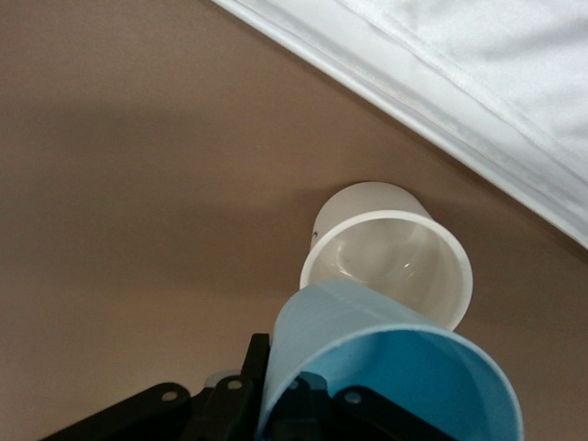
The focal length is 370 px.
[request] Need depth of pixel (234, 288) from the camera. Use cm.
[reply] 31.7 centimetres.
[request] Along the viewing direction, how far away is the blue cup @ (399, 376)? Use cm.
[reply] 16.2 centimetres.
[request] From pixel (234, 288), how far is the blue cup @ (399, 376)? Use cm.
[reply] 18.3 centimetres.
